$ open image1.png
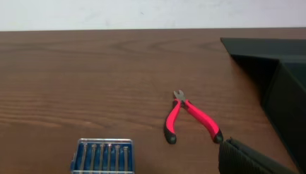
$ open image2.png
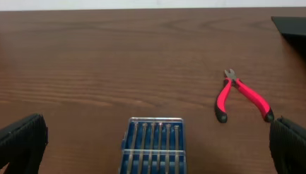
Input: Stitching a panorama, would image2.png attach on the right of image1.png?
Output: no
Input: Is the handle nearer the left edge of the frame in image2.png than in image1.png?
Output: no
